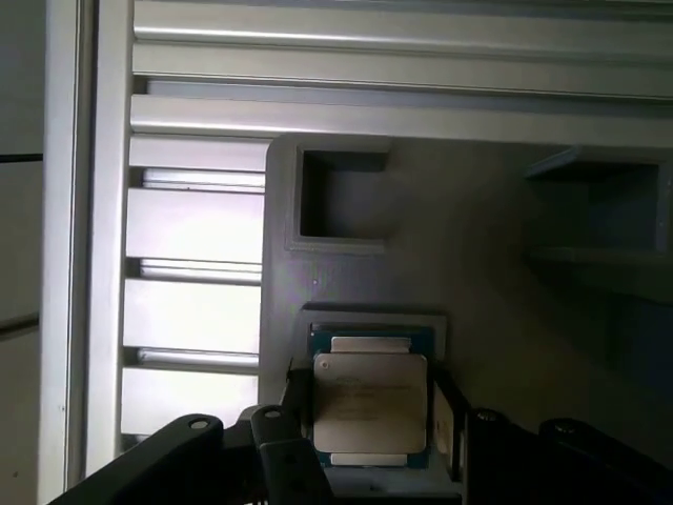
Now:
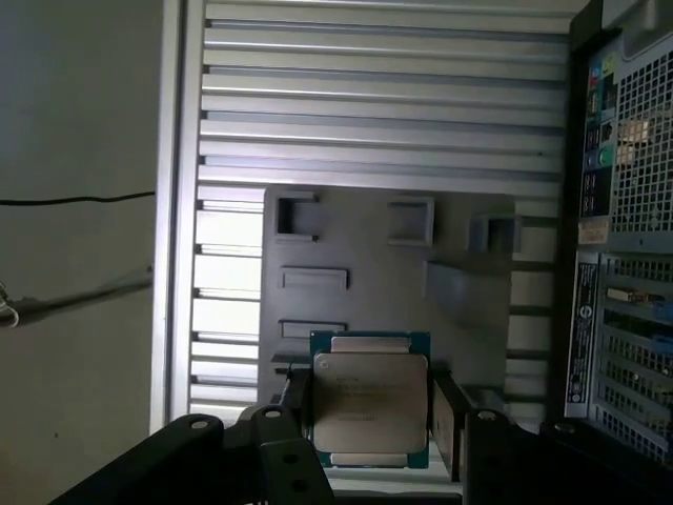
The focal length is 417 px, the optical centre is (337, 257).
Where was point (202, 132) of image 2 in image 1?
[138, 27]
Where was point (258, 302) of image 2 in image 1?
[255, 372]
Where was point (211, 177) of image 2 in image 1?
[160, 121]
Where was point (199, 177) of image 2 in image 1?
[133, 121]
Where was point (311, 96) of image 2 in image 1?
out of view
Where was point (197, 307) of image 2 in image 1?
[134, 382]
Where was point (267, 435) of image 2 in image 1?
on the gripper
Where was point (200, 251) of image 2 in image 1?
[137, 272]
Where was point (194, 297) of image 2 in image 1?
[128, 361]
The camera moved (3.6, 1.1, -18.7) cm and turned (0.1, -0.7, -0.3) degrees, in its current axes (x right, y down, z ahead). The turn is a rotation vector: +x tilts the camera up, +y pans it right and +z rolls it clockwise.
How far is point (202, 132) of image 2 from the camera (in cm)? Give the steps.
Same point in image 1: (138, 27)
Lens distortion: small
Without the rotation = (138, 27) rotated by (-0.1, 0.7, 0.3) degrees = (146, 28)
Shift in y = 28 - 132 = -104 px
Pixels from centre = 28 - 257 = -229 px
Depth = (focal length · move down - pixels from centre · move ahead) / shift = (417 · 1.1 - (-229) · (-18.7)) / (-104) = (458.7 - 4282.3) / (-104) = -3823.6 / (-104) = 36.8 cm
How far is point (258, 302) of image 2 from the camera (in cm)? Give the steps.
Same point in image 1: (255, 372)
Lens distortion: small
Without the rotation = (255, 372) rotated by (-0.1, 0.7, 0.3) degrees = (260, 372)
Shift in y = 372 - 302 = 70 px
Pixels from centre = 372 - 257 = 115 px
Depth = (focal length · move down - pixels from centre · move ahead) / shift = (417 · 1.1 - 115 · (-18.7)) / 70 = (458.7 - (-2150.5)) / 70 = 2609.2 / 70 = 37.3 cm
